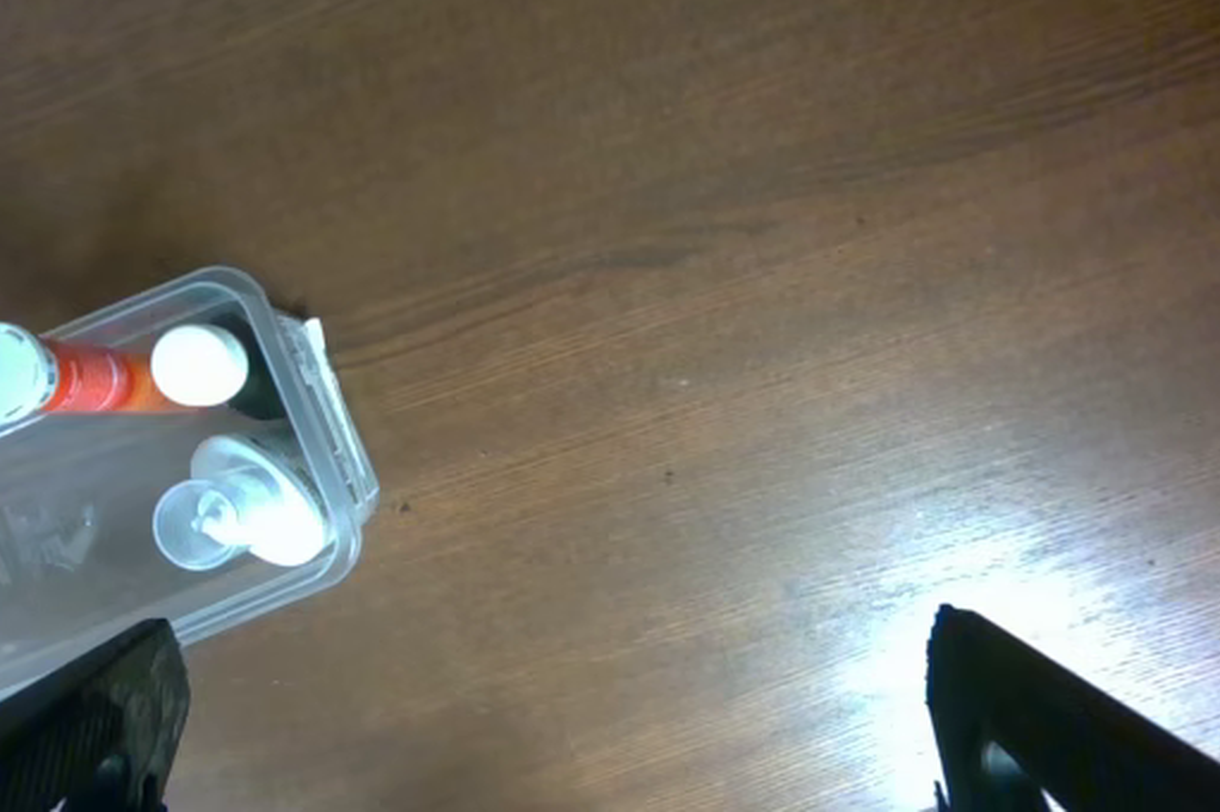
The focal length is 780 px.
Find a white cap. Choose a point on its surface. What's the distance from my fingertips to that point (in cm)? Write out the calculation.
Where the fingertips would meet: pixel (523, 664), depth ≈ 9.5 cm
White cap: pixel (201, 361), depth ≈ 28.1 cm
Ahead = object depth - fingertip depth = 28.1 - 9.5 = 18.6 cm
Right of the fingertips ≈ -11.8 cm
Down from the fingertips ≈ -4.1 cm
Straight-line distance = √(ahead² + right² + down²) = √(18.6² + (-11.8)² + (-4.1)²) = 22.4 cm
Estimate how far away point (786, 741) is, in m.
0.393
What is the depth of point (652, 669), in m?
0.394
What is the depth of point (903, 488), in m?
0.388
